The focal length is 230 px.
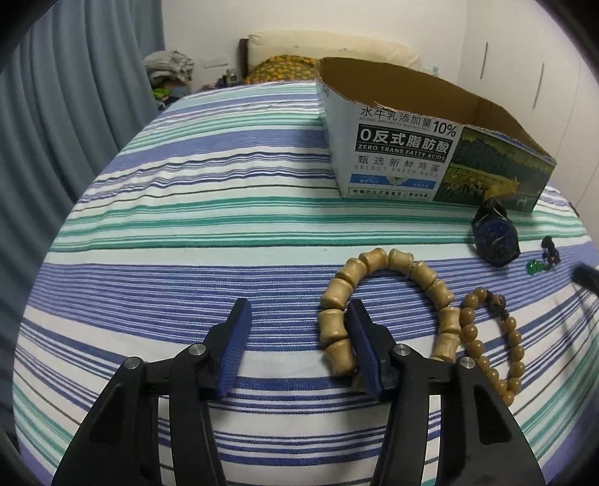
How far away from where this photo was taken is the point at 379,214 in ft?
0.556

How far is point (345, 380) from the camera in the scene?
0.098 metres

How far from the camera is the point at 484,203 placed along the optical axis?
140 mm

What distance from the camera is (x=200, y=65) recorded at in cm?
157.9

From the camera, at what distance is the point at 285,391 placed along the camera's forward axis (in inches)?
3.71

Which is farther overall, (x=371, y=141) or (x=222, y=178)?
(x=222, y=178)

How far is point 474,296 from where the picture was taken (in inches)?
4.47

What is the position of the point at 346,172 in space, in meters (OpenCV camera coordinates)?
(0.036, -0.055, 0.162)

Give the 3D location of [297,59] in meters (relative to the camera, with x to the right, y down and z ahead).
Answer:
(-0.004, -1.582, 1.462)

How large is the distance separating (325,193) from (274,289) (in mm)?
93

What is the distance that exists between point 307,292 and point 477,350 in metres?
0.110

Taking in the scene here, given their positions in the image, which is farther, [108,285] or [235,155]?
[235,155]

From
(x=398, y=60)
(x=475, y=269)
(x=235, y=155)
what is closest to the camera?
(x=475, y=269)

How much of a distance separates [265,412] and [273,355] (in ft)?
0.098

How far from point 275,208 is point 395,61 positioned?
2.360m

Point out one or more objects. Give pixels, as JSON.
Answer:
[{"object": "wooden bracelet", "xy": [389, 303]}]

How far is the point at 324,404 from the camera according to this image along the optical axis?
0.296 ft

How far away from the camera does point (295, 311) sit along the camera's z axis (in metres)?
0.121
